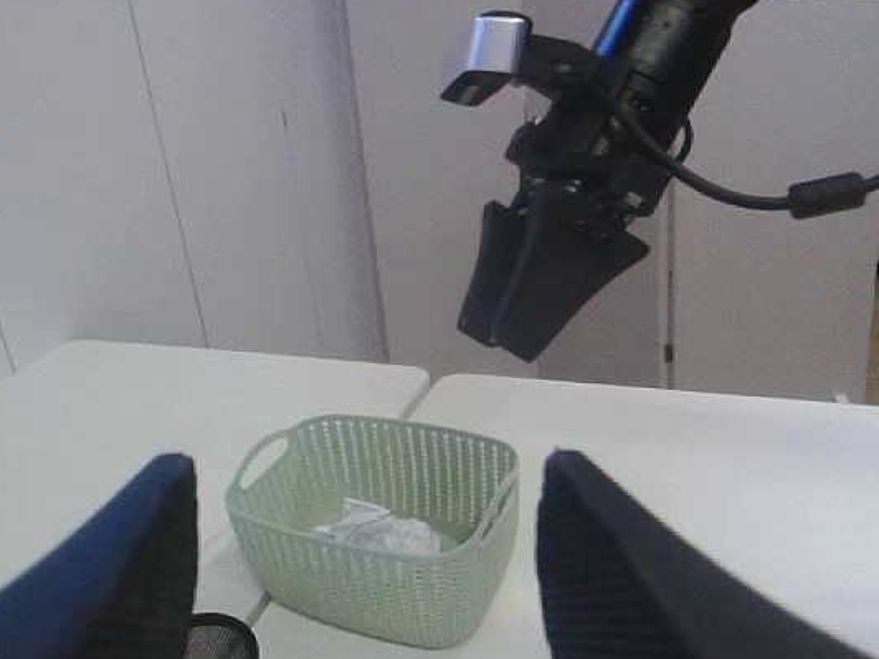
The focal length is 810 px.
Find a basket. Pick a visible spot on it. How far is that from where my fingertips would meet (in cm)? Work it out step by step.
Where the fingertips would meet: at (366, 512), depth ≈ 12.0 cm
Basket: at (451, 479), depth ≈ 66.9 cm
Ahead = object depth - fingertip depth = 66.9 - 12.0 = 54.9 cm
Right of the fingertips ≈ 8.1 cm
Down from the fingertips ≈ 11.8 cm
Distance = √(ahead² + right² + down²) = √(54.9² + 8.1² + 11.8²) = 56.7 cm
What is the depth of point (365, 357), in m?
2.21
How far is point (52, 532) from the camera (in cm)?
78.2
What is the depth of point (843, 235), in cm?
163.7
